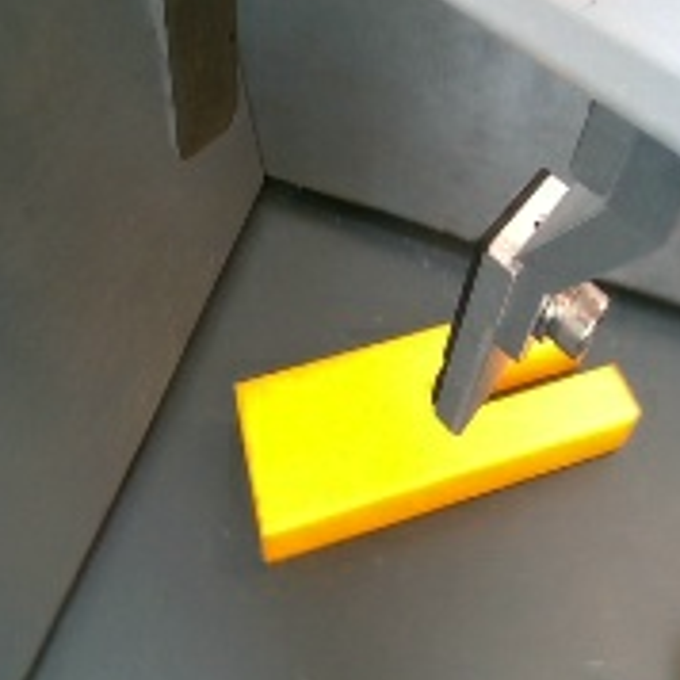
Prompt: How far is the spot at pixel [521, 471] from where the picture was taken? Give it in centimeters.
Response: 23.7

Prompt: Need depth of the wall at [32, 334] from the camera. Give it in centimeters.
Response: 20.8

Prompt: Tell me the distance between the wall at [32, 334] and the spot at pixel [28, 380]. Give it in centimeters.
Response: 1.3

